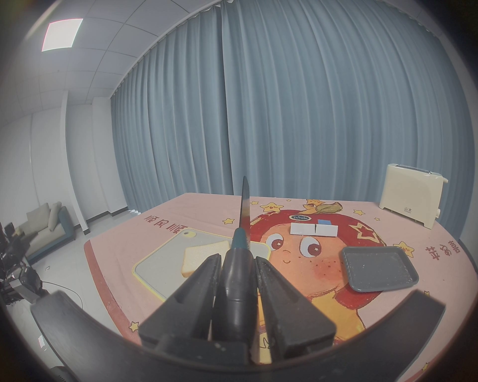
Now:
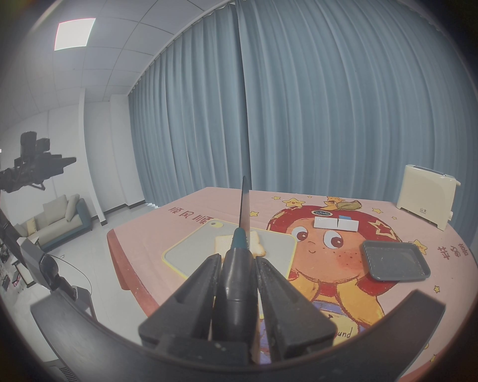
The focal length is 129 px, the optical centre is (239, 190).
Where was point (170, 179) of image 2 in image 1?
[152, 184]
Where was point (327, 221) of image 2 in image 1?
[303, 227]
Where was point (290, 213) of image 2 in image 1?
[266, 219]
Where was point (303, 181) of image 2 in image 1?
[284, 184]
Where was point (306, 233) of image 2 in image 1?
[282, 241]
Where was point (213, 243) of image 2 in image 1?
[183, 254]
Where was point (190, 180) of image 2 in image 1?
[171, 186]
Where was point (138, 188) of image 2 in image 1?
[120, 194]
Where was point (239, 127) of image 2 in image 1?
[219, 131]
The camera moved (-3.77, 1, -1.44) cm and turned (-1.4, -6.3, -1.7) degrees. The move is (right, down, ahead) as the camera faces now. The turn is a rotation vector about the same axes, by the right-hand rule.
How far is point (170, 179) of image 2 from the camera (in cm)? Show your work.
In image 1: (152, 184)
Lens distortion: too large to triangulate
Estimated depth ~ 193.6 cm
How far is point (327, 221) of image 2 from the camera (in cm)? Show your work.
In image 1: (303, 227)
Lens distortion: too large to triangulate
Estimated depth ~ 28.5 cm
